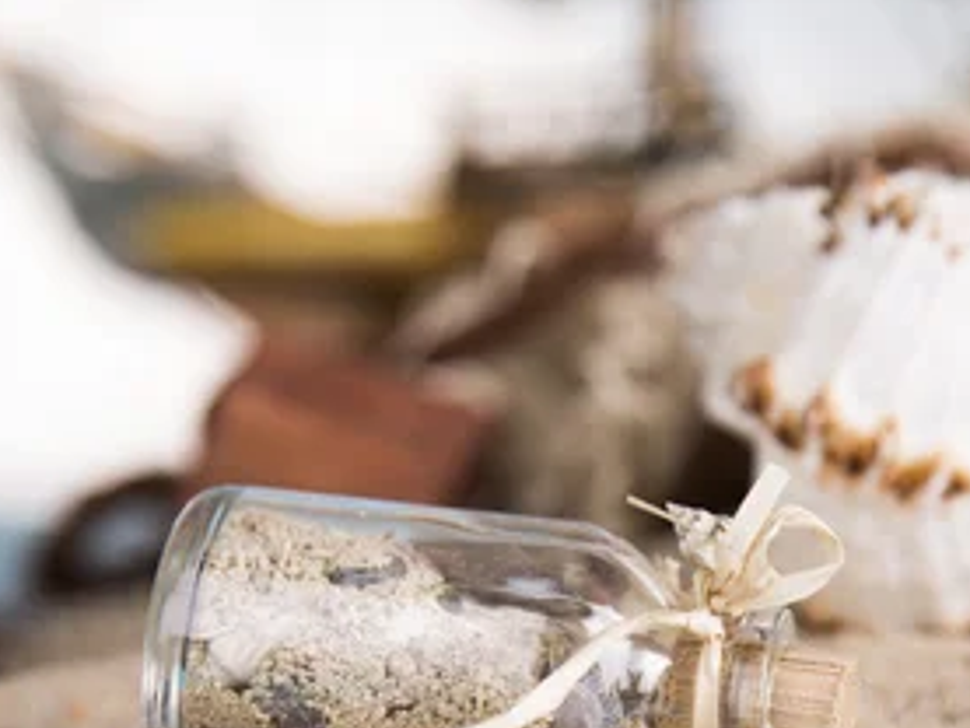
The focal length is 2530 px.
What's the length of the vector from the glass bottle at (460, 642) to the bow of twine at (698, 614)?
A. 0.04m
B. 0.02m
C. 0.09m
B
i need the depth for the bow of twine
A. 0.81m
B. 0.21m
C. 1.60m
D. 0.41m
B
